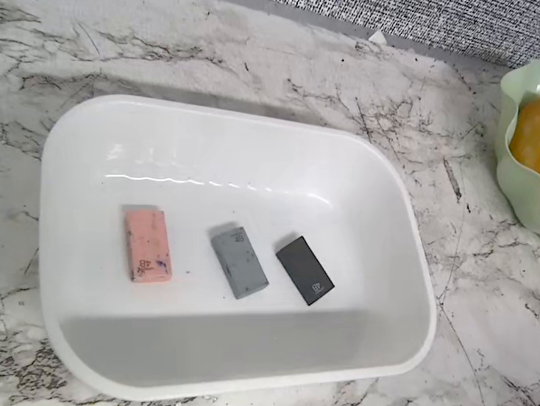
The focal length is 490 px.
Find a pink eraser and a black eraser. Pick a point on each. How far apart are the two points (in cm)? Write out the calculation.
Pink eraser: at (151, 264), depth: about 30.7 cm
Black eraser: at (298, 258), depth: about 35.8 cm
Difference in the image plane: about 9.5 cm
Depth difference = 35.8 - 30.7 = 5.1 cm
Straight-line distance = sqrt(difference in the image plane^2 + depth difference^2) = sqrt(9.5^2 + 5.1^2) = 10.8 cm
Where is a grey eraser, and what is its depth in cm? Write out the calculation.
Pixel: (239, 261)
Edge pixels: (226, 231), (252, 292)
Apparent span = sqrt((252 - 226)^2 + (292 - 231)^2) = 66 px
Physical span: about 4.4 cm
Depth = focal length * physical span / apparent span = 490 * 4.4 / 66 = 32.7 cm
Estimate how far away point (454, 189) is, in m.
0.47
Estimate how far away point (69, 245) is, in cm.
29.5
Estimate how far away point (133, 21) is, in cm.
38.0
